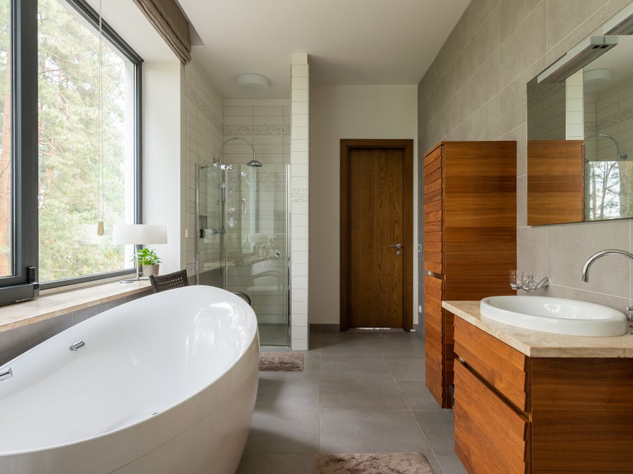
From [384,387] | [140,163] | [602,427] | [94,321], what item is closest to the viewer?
[602,427]

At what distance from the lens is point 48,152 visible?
2.24 meters

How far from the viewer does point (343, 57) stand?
371 centimetres

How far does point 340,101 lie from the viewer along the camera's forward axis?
4402 millimetres

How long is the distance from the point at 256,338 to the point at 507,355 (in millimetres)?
950

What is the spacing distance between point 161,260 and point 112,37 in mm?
1786

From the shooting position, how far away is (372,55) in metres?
3.67

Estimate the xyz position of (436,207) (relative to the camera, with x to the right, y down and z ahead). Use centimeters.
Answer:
(75, -19, 242)

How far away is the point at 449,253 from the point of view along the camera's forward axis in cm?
227

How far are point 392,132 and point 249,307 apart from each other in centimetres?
313

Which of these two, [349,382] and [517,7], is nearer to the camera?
[517,7]

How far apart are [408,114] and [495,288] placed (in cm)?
273

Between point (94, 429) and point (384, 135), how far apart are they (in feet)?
12.6

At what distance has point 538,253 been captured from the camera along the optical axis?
2003mm

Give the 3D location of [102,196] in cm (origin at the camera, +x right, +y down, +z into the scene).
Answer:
(-155, -30, 277)

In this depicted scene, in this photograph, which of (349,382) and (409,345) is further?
(409,345)

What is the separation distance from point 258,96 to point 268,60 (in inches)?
33.5

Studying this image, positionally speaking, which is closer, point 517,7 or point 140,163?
point 517,7

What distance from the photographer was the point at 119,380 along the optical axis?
1752 millimetres

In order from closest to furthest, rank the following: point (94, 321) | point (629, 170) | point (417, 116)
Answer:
point (629, 170) < point (94, 321) < point (417, 116)

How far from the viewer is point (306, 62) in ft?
12.0

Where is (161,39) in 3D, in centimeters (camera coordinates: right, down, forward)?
(-121, -155, 300)

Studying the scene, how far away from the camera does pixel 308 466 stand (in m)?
1.74
